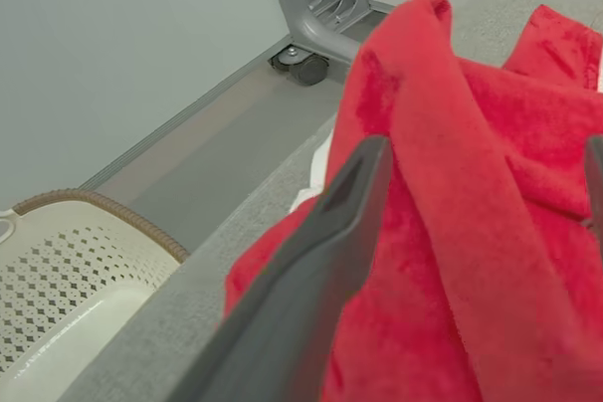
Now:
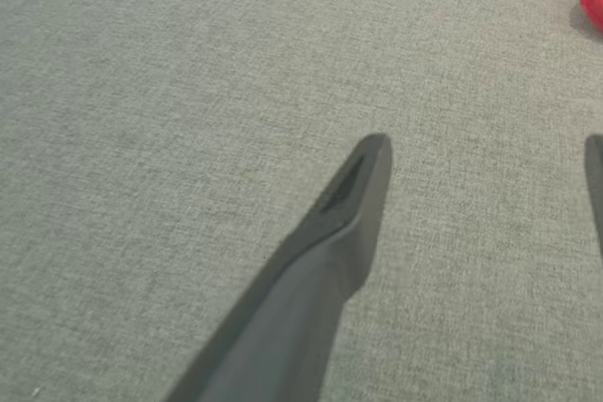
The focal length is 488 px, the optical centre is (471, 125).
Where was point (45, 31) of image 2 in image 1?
hidden
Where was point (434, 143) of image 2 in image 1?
out of view
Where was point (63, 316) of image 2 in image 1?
out of view
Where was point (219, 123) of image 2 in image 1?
out of view
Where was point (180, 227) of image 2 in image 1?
out of view
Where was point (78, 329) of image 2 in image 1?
out of view
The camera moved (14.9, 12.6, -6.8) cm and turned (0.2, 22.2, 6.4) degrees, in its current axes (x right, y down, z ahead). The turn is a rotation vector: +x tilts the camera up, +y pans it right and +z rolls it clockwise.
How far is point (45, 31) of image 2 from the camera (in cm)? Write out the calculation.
In image 1: hidden, so can't triangulate
Depth by eye ~ 22.0 cm
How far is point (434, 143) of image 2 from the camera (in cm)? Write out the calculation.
In image 1: out of view, so can't triangulate
Depth by eye ~ 20.2 cm
